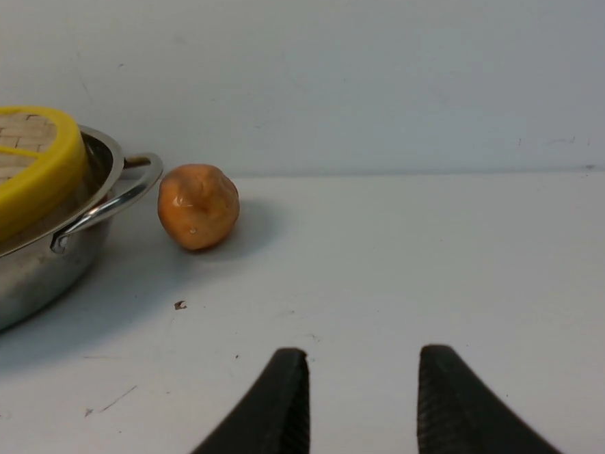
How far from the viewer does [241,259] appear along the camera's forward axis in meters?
0.483

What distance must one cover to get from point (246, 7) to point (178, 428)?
35.0 centimetres

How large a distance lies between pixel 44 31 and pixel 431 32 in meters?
0.340

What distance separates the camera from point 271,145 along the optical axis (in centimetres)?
59.5

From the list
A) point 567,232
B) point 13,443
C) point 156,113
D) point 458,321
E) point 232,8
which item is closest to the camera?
point 13,443

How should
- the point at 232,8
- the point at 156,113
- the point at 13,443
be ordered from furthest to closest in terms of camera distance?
the point at 156,113
the point at 232,8
the point at 13,443

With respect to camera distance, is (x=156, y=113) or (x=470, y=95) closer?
(x=470, y=95)

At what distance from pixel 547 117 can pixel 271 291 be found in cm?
29.2

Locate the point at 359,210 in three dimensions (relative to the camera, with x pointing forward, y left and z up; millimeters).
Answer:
(534, -49, 15)

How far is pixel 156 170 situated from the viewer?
18.16 inches

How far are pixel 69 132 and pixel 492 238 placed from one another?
0.329 metres

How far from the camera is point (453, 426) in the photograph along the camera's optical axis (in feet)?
0.287

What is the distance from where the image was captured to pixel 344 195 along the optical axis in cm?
56.1

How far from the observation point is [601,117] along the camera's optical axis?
1.731 ft

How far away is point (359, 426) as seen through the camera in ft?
1.062

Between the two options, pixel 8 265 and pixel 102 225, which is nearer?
pixel 8 265

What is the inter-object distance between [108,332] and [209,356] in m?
0.079

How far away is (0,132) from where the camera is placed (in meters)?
0.503

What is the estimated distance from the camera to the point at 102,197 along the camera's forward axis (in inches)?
16.76

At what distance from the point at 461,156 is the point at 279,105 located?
0.572 feet

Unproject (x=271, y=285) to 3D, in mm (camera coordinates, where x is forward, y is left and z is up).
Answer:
(448, 22, -42)

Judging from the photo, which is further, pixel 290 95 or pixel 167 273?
pixel 290 95

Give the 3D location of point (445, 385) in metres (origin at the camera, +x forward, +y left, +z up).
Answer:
(0.096, -0.022, -0.025)
